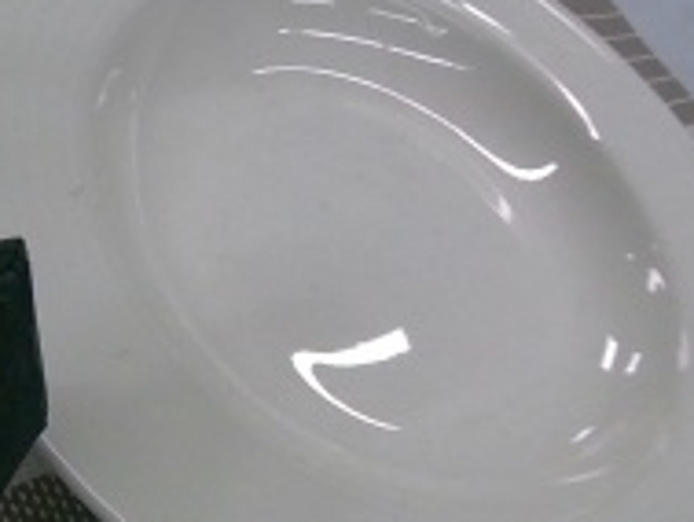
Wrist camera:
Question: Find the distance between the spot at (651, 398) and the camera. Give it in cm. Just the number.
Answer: 19.1

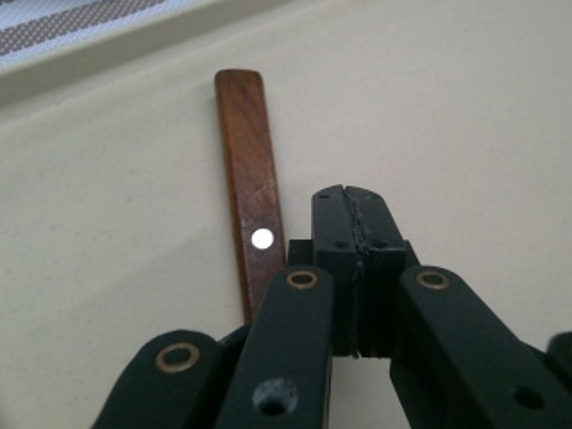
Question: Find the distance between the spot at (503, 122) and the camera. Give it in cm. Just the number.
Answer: 15.9

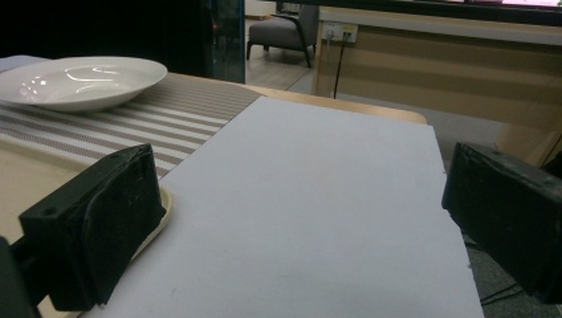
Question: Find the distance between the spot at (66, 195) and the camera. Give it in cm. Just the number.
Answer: 6.3

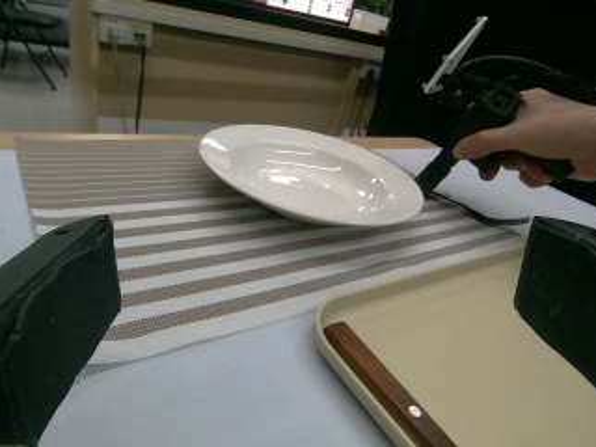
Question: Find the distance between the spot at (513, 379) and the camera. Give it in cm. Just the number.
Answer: 24.6

